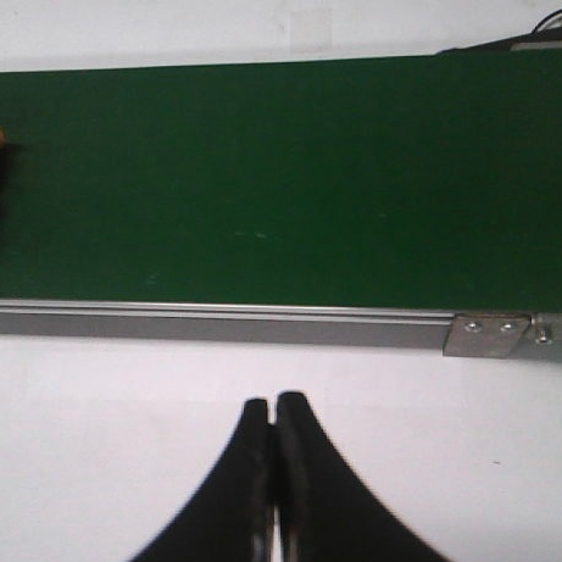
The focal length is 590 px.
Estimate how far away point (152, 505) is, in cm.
33.2
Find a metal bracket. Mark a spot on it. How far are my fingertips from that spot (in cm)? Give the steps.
Where the fingertips would meet: at (281, 442), depth ~ 11.7 cm
Metal bracket: at (476, 335), depth ~ 29.5 cm
Forward = object depth - fingertip depth = 29.5 - 11.7 = 17.8 cm
Right of the fingertips ~ 9.7 cm
Down from the fingertips ~ -0.4 cm
Straight-line distance = sqrt(forward**2 + right**2 + down**2) = sqrt(17.8**2 + 9.7**2 + (-0.4)**2) = 20.3 cm
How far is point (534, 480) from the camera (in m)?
0.307
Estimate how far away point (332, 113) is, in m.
0.325
